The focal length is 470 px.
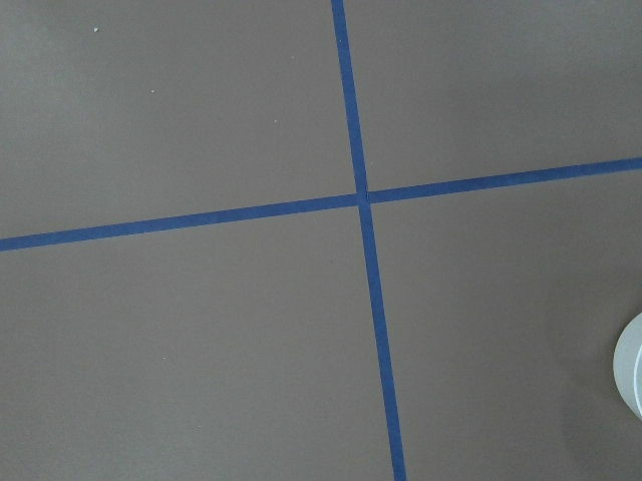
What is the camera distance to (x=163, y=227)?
0.383 meters

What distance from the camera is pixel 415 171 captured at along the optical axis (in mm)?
383

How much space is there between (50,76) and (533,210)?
1.359 ft

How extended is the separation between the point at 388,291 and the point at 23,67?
356 millimetres

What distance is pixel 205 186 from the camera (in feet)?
1.258

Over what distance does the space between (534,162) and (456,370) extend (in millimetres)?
182

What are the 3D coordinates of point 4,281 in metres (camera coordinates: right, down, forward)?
(-0.261, 0.032, 0.383)

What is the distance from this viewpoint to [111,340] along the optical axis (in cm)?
38.1

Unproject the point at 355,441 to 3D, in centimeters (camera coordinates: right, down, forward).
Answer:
(2.8, 16.2, 37.8)

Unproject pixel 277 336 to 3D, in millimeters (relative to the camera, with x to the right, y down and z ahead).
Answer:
(-36, 77, 380)

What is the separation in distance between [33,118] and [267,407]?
30.7 cm

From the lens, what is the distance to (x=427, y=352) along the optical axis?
14.93 inches

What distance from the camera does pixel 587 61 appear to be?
1.258 feet

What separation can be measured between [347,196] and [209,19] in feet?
0.613

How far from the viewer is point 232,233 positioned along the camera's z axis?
383 mm

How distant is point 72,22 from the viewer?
38.6cm

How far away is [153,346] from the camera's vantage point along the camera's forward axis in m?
0.381

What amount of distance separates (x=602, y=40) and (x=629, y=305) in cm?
22.0
